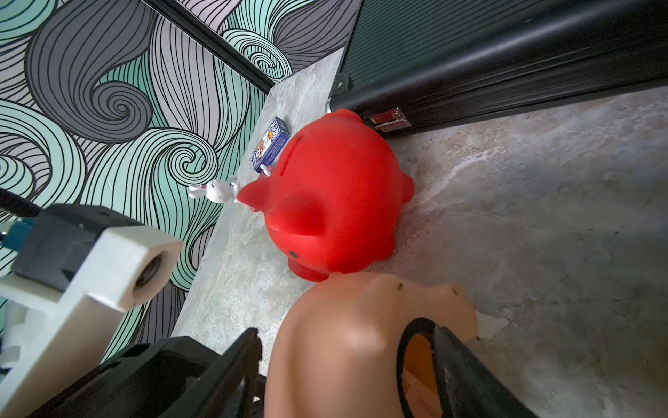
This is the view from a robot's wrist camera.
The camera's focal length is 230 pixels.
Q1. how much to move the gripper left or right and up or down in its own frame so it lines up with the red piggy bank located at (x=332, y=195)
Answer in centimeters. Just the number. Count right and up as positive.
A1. [-1, 3]

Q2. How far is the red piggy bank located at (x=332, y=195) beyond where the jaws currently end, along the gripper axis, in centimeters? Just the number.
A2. 8

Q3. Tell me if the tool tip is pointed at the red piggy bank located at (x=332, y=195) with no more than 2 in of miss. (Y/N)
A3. Y.

